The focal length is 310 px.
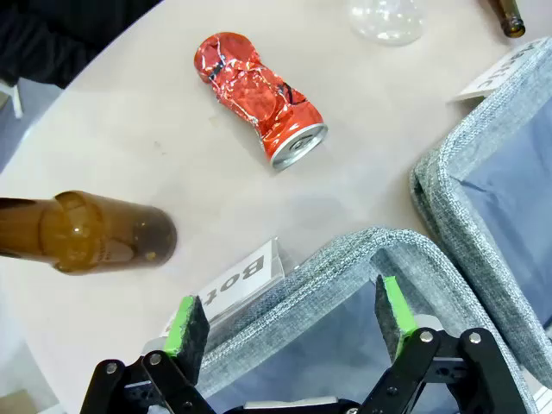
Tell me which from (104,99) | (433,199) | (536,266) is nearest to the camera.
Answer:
(433,199)

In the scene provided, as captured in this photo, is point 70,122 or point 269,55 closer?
point 269,55

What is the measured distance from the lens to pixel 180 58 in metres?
0.282

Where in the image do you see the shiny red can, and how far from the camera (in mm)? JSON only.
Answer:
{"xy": [259, 96], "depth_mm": 222}

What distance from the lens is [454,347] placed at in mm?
88

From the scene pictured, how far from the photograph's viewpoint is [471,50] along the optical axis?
0.238m

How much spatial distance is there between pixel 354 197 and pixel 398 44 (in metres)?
0.155

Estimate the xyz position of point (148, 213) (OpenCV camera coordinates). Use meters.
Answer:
(-0.099, 0.001, 0.228)

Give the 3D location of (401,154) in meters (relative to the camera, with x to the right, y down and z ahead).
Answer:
(0.102, -0.047, 0.241)

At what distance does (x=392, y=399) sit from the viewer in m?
0.067

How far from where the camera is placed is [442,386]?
0.215m

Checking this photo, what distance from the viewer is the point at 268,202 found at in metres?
0.254

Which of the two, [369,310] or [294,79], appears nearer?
[369,310]

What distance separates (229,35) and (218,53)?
19 millimetres

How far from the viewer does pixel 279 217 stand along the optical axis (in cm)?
25.2

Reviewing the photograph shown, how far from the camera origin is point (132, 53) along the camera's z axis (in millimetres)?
294

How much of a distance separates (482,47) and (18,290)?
1.990ft

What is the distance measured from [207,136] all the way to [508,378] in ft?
0.880
